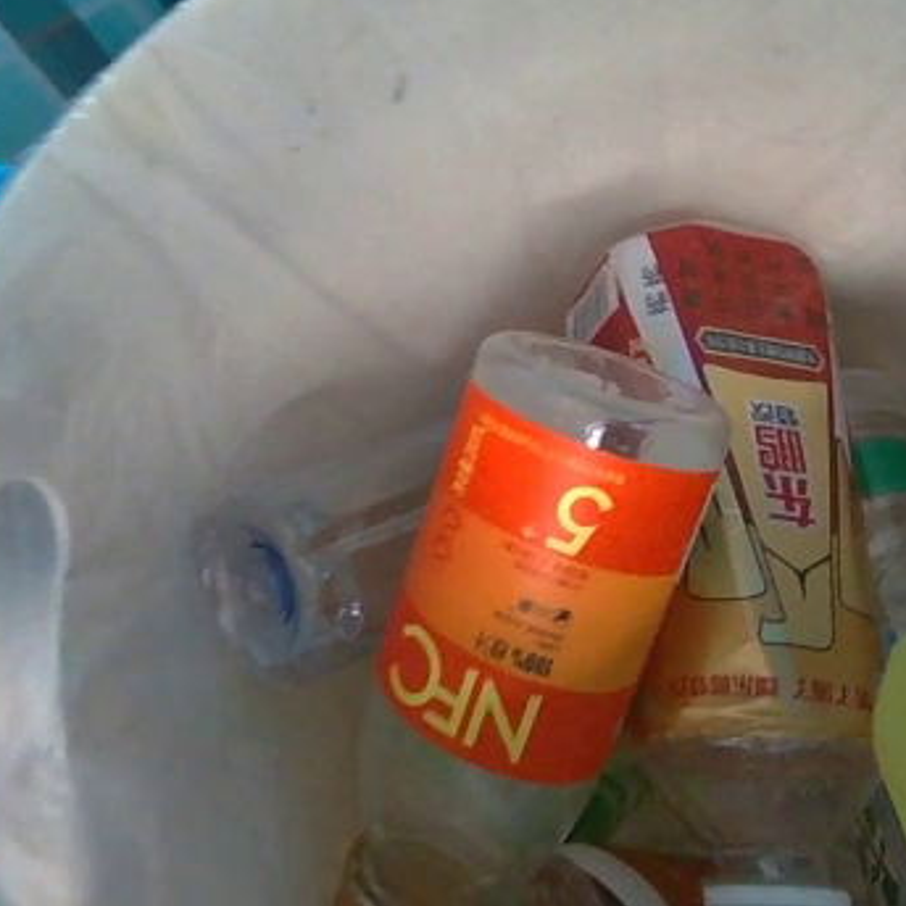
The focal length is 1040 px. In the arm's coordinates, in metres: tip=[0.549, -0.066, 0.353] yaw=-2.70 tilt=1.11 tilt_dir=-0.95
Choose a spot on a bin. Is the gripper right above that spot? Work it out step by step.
Bin: pixel (291, 138)
Spot straight below the gripper: (654, 898)
Gap right in the picture ~ -0.045 m
Gap up in the picture ~ 0.155 m
Picture right, in the arm's axes = (cos(yaw), sin(yaw)) = (cos(-2.70), sin(-2.70)) = (-0.904, -0.427)
Picture up, in the arm's axes = (-sin(yaw), cos(yaw)) = (0.427, -0.904)
Move = gap right * picture right + gap up * picture up = -0.045 * (-0.904, -0.427) + 0.155 * (0.427, -0.904) = (0.107, -0.121) m
Target = tip + move = (0.549, -0.066) + (0.107, -0.121) = (0.656, -0.187) m
Distance to move = sqrt(0.107**2 + (-0.121)**2) = 0.162 m
Lined up (within 0.02 m)? 0.162 >= 0.02, so no
